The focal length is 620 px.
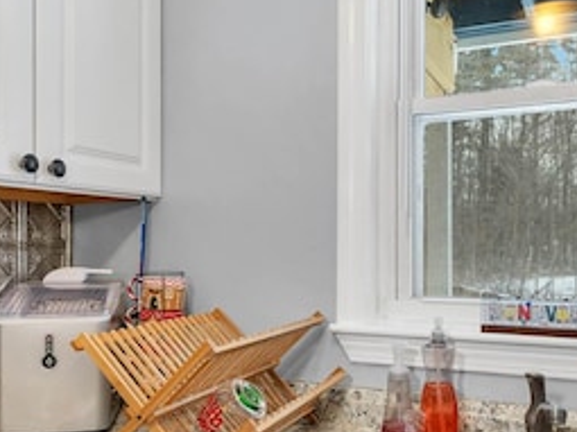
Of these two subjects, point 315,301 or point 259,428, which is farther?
point 315,301

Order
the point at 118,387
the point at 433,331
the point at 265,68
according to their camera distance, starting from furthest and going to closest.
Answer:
the point at 265,68
the point at 433,331
the point at 118,387

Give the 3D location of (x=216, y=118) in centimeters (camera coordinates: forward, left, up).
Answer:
(159, 18, 24)

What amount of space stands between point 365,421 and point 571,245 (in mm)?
586

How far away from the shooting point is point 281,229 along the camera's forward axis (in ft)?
4.92

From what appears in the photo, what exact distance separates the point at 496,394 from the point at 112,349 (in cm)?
77

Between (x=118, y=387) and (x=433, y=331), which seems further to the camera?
(x=433, y=331)

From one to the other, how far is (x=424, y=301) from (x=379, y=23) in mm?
655

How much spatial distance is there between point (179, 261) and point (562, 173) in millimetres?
947

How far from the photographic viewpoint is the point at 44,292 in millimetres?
1447

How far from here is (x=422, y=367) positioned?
1324 millimetres

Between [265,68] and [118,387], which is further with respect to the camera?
[265,68]

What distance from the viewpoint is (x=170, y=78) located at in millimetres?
1660

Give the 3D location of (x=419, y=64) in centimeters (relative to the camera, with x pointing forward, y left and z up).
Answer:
(147, -31, 36)

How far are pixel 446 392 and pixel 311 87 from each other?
0.75 m

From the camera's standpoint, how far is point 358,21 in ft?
4.69

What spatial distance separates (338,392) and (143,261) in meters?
0.63

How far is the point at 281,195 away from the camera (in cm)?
150

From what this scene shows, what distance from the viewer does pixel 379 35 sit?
4.81 ft

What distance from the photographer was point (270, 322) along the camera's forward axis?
150cm

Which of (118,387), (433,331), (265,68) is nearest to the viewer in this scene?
(118,387)

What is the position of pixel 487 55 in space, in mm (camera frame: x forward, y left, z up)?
(1404, -455, 362)

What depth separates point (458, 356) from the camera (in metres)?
1.29
